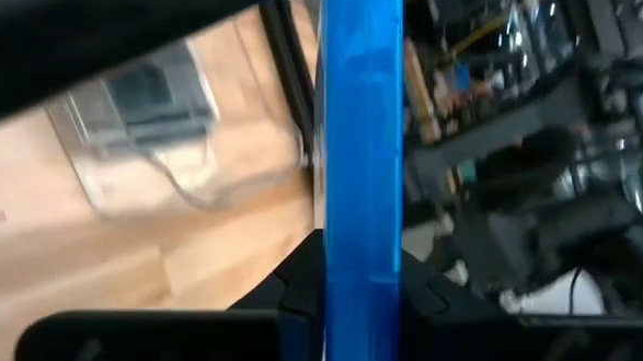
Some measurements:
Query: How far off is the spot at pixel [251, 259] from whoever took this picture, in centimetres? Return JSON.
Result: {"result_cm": 40.0}
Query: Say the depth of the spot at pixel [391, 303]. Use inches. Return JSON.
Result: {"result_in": 2.8}
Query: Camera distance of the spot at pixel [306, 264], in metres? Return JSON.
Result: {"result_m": 0.079}
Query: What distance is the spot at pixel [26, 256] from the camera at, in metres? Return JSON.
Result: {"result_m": 0.222}
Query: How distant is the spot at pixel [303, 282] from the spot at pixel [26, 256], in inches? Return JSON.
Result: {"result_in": 9.6}
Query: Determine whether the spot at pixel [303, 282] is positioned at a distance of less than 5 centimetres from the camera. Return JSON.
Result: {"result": false}
